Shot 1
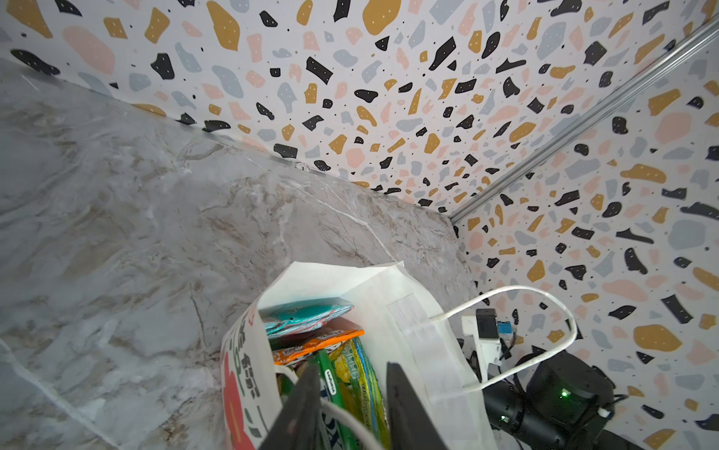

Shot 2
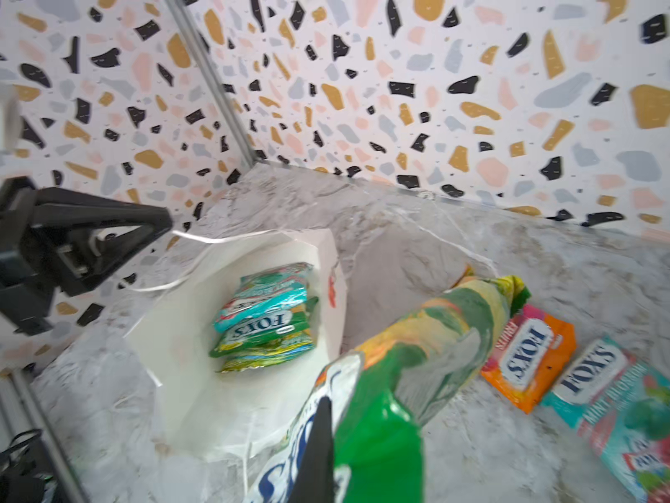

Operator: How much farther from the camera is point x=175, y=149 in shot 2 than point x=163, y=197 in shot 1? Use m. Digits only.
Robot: 0.338
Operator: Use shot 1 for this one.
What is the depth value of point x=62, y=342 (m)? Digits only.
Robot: 0.272
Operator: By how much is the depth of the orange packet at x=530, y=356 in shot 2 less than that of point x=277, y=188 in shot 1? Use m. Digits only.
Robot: 0.177
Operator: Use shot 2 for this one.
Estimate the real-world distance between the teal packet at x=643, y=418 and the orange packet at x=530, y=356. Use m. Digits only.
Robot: 0.104
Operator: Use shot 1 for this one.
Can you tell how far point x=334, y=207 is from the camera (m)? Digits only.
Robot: 0.610
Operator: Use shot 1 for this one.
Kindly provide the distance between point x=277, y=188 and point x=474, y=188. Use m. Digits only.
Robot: 0.663
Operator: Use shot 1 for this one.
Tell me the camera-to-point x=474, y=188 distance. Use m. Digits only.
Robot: 0.861
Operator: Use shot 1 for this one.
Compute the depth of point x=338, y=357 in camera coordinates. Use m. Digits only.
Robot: 0.318
